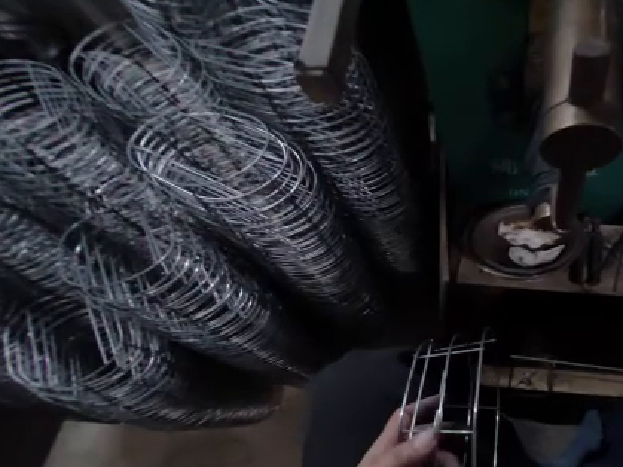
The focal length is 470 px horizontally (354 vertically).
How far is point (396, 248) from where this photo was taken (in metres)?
0.936

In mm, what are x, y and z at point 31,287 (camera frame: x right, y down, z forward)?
(-408, 122, 878)

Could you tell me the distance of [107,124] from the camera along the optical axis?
717 millimetres

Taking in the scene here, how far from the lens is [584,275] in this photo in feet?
2.461

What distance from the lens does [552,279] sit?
78.2 centimetres

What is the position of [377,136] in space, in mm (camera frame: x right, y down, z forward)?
(91, -167, 663)

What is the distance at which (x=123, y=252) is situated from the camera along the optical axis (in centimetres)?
73.7

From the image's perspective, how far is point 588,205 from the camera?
804 mm

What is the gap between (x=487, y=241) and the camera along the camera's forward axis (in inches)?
30.96

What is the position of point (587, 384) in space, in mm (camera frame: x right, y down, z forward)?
(474, 342, 686)

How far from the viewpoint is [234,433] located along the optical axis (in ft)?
3.365

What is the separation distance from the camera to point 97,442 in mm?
1163
